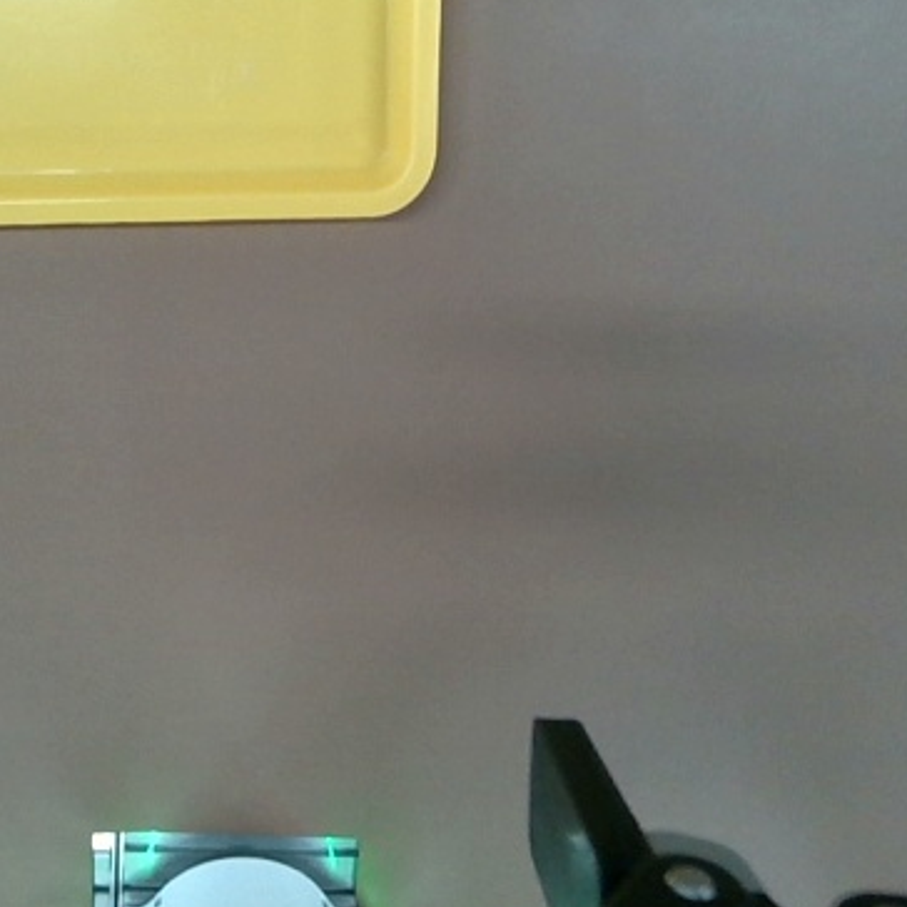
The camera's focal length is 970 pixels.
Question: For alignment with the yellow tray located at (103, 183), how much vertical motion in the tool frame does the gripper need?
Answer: Just 129 mm up.

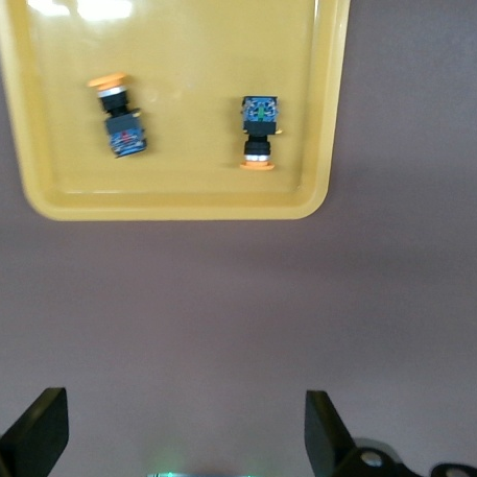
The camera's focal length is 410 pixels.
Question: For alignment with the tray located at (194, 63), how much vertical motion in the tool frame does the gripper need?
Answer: Just 225 mm up.

